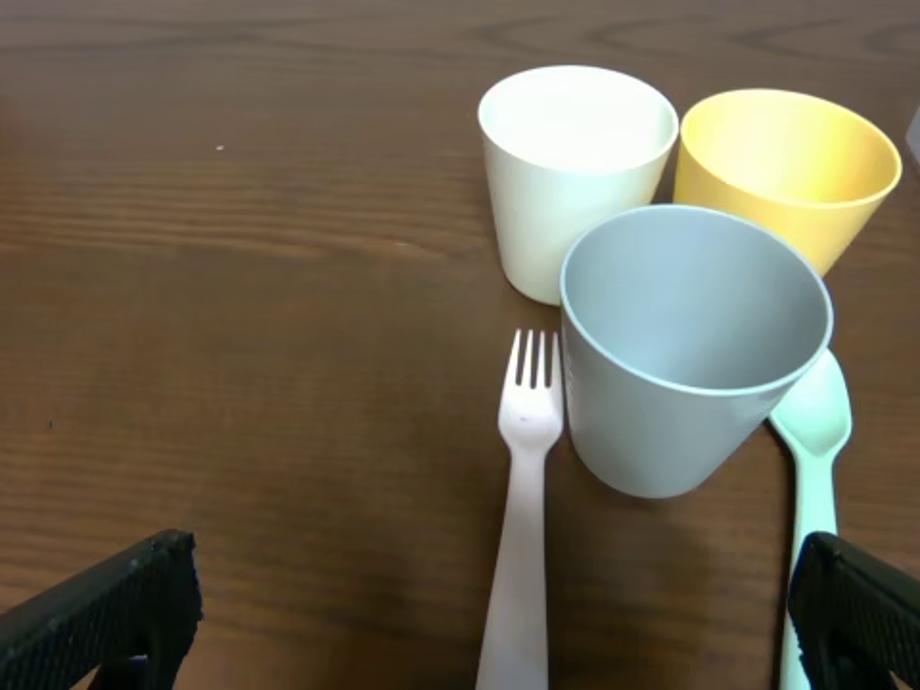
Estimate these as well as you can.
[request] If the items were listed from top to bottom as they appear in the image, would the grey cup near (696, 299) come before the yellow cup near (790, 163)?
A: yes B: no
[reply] B
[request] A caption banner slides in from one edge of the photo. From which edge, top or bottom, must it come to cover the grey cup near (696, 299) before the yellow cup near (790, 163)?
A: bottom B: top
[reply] A
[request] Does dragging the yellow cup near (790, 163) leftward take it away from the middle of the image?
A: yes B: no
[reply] B
